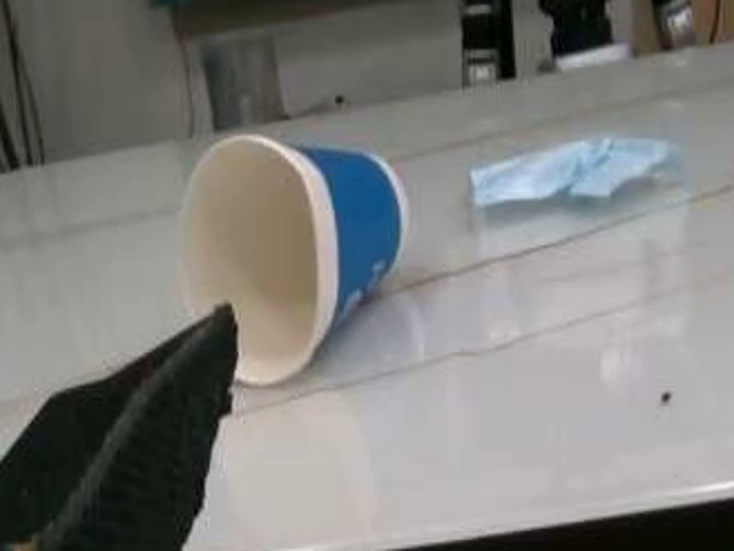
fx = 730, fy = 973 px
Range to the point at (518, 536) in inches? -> The point at (518, 536) lies at roughly 9.5 inches from the camera.
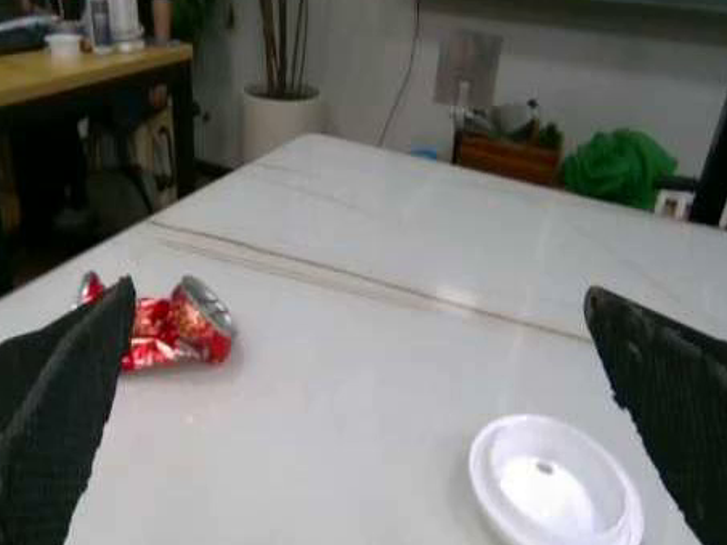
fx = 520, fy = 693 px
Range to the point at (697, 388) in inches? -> The point at (697, 388) lies at roughly 3.7 inches from the camera.
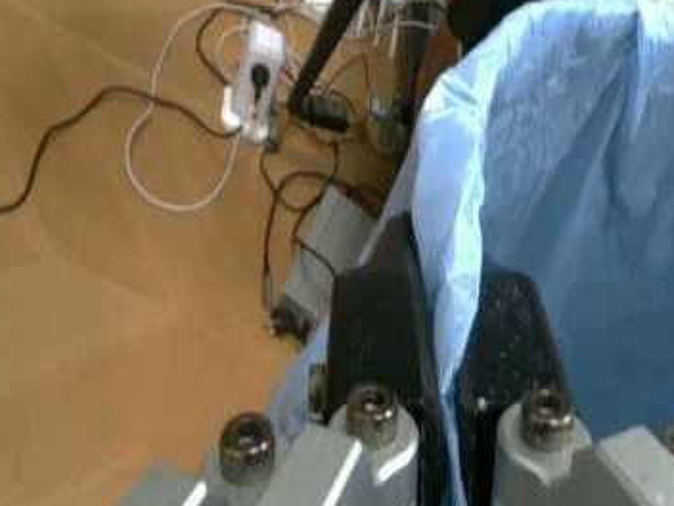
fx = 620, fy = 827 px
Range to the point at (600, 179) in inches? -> The point at (600, 179) lies at roughly 7.5 inches from the camera.
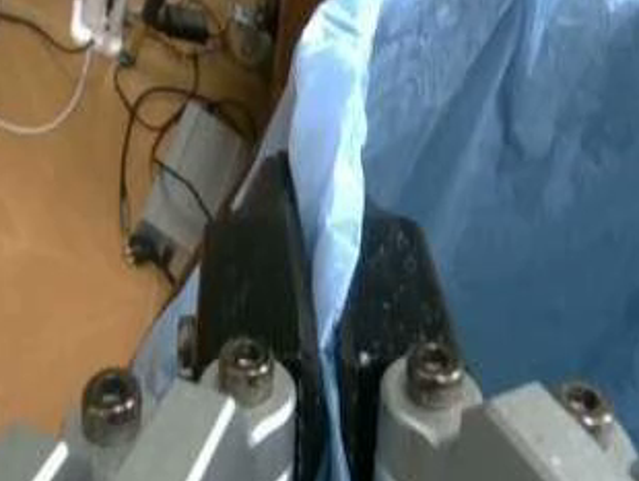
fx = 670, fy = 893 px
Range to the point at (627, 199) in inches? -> The point at (627, 199) lies at roughly 8.4 inches from the camera.
